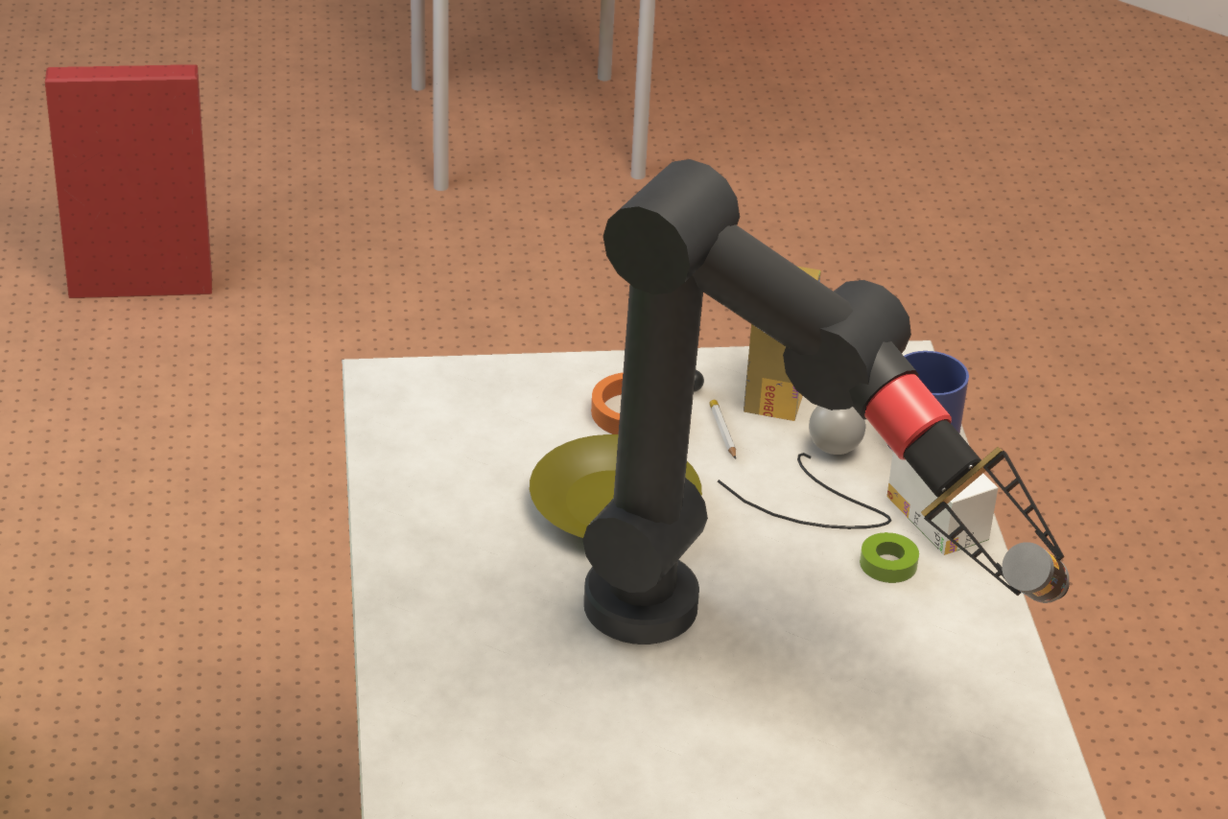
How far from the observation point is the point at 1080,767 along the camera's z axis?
2522mm

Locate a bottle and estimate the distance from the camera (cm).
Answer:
(1035,573), 231.9 cm

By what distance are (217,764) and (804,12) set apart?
247.9 cm

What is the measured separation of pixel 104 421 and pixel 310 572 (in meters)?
0.52

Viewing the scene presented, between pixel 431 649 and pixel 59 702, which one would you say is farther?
pixel 59 702

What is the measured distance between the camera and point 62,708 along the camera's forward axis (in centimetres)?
353.8

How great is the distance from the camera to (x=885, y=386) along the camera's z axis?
244.5cm

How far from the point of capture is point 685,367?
2457 mm

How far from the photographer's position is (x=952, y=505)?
2.74 metres

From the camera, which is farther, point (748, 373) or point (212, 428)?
point (212, 428)

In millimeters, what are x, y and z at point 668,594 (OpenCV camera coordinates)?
(58, 197, 2646)

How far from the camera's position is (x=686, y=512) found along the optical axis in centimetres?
260.3

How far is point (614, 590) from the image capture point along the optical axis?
2647 millimetres

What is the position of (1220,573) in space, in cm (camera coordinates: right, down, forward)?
(95.0, 25.8, 388.1)

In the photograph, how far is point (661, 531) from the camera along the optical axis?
256.8cm

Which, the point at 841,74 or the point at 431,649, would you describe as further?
the point at 841,74

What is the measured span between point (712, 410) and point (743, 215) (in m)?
1.73

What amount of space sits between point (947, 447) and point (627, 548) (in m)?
0.36
